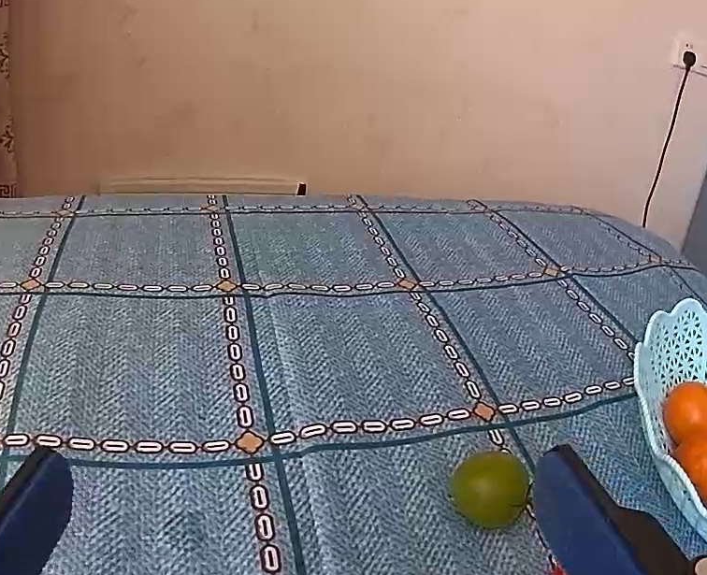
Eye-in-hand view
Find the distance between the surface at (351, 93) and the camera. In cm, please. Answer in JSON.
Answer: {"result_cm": 109.8}
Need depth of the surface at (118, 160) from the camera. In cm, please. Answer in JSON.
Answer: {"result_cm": 106.0}
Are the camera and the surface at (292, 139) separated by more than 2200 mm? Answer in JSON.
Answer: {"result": false}
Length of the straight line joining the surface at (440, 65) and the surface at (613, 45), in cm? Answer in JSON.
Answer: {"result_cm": 44.1}
